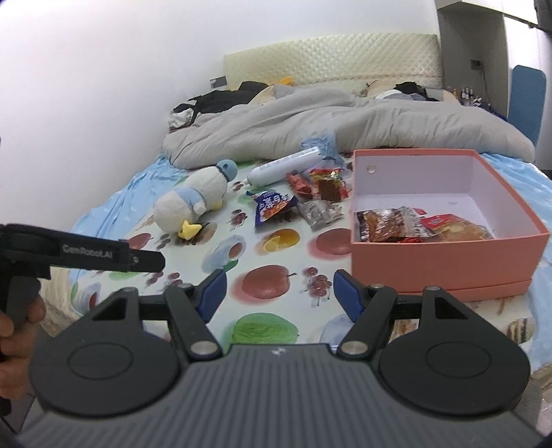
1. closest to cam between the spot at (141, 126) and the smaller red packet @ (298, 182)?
The smaller red packet @ (298, 182).
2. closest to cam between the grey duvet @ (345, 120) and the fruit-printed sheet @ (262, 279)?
The fruit-printed sheet.
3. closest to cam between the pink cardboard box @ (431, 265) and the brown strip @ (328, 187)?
The pink cardboard box.
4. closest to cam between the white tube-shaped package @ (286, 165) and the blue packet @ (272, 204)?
The blue packet.
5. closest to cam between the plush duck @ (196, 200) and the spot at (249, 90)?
The plush duck @ (196, 200).
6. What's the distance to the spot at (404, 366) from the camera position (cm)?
~4.6 centimetres.
